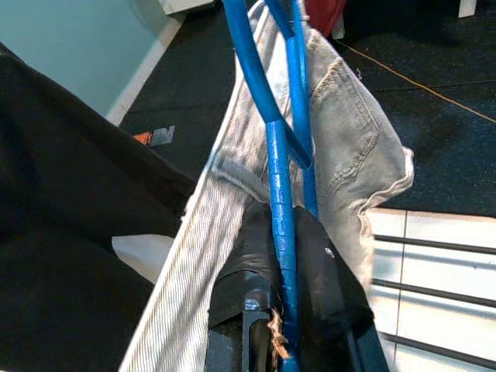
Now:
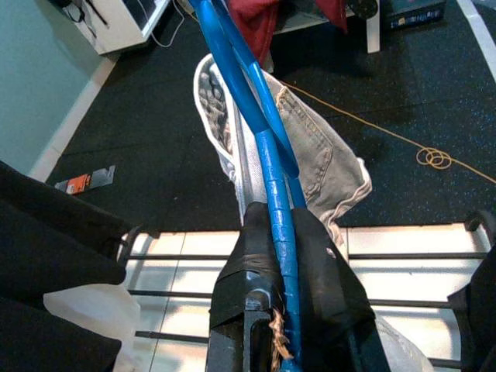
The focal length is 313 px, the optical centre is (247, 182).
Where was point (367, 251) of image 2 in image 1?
[428, 237]
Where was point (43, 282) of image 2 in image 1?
[114, 225]
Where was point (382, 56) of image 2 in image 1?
[476, 22]
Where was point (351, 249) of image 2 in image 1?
[408, 234]
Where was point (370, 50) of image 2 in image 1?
[461, 14]
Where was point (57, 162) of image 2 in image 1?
[123, 119]
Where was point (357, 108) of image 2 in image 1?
[436, 82]
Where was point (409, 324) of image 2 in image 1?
[467, 319]
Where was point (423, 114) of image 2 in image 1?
out of view
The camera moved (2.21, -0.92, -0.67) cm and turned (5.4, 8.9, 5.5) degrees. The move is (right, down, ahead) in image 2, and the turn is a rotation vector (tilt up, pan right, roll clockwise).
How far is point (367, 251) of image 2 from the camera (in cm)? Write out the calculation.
In image 1: (428, 237)
Lens distortion: small
With the camera's turn undone = (428, 237) rotated by (-5.4, -8.9, -5.5) degrees = (376, 248)
Parallax in x = 376 - 367 = 9 px, too small to triangulate
Estimated depth: about 86.2 cm
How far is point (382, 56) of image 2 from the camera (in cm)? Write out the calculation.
In image 1: (476, 22)
Lens distortion: small
With the camera's turn undone = (476, 22) rotated by (-5.4, -8.9, -5.5) degrees = (389, 53)
Parallax in x = 389 - 382 = 7 px, too small to triangulate
Estimated depth: about 124.7 cm
